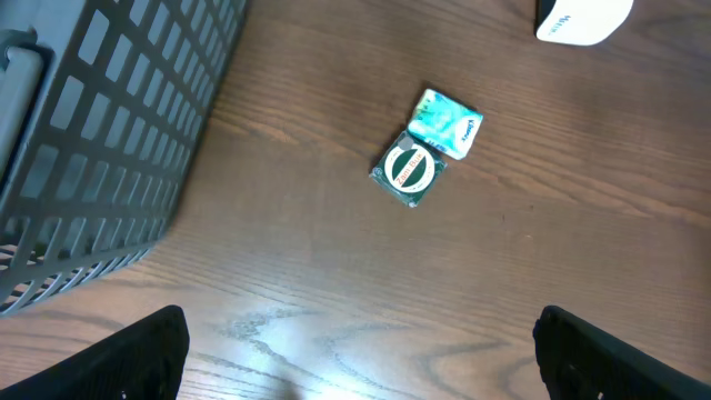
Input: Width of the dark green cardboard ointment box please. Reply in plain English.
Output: The span of the dark green cardboard ointment box from edge to edge is 62 mm.
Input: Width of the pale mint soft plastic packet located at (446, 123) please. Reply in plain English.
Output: The span of the pale mint soft plastic packet located at (446, 123) from edge to edge is 73 mm.
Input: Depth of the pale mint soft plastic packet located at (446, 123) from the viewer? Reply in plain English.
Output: The distance between the camera and the pale mint soft plastic packet located at (446, 123) comes out to 401 mm.
